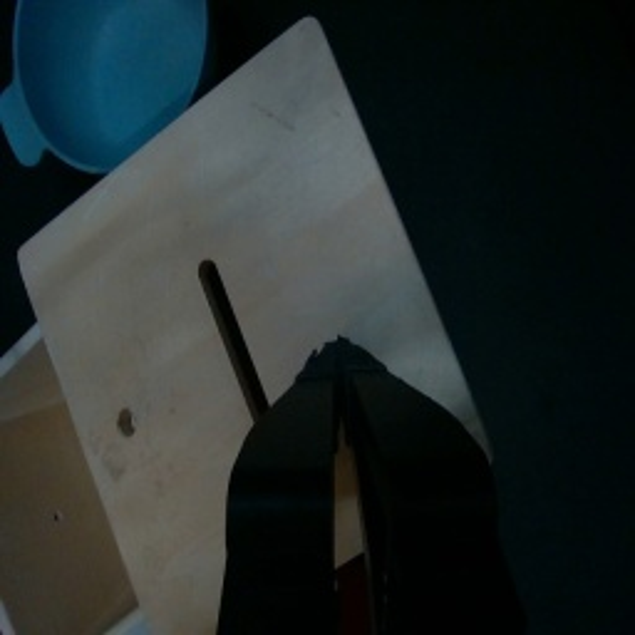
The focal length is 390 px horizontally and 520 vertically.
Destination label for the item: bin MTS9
**Can you see whether the spot at pixel x=403, y=393 or the spot at pixel x=199, y=308 is farther from the camera?**
It's the spot at pixel x=199, y=308.

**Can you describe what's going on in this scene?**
A dark gripper with its jaws closed together reaches over a pale wooden panel that has a long narrow slot in it. A blue container with a tab on its rim sits at the upper left, and part of a light brown surface shows at the lower left. The rest of the background is very dark.

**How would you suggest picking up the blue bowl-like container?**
Grip it by the tab sticking out from its rim and keep it level as you lift.

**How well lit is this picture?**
Poorly; it's quite dim.

**Any idea how far the spot at pixel x=286, y=222 is from the box at x=251, y=226 (metres)?**
Roughly 0.015 meters.

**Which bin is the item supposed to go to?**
Bin MTS9

